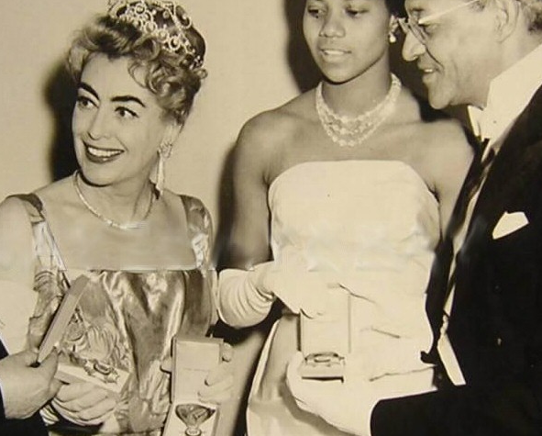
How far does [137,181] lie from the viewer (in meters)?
2.04

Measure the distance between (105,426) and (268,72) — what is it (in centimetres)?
83

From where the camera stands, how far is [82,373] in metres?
1.94

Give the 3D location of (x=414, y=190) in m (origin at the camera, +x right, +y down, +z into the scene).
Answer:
(0.27, -0.05, 1.97)

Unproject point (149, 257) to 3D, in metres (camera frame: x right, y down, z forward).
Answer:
(-0.24, 0.08, 2.02)

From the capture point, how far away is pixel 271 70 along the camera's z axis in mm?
2238

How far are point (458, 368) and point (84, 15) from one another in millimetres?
1078

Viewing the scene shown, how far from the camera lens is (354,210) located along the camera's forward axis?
199 centimetres

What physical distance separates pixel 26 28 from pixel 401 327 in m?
1.04

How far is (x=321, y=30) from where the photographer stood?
203 cm

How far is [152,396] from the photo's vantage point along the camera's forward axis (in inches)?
78.4

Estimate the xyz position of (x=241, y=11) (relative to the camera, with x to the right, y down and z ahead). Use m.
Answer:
(-0.06, -0.44, 2.21)

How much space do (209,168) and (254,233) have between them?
23cm

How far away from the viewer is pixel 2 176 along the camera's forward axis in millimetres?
2224

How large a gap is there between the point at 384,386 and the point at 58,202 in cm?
72

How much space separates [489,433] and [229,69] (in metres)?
0.96

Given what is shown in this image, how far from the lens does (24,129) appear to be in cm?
224

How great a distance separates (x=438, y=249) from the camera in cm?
195

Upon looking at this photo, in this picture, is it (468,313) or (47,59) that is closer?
(468,313)

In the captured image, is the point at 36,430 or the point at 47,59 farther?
the point at 47,59
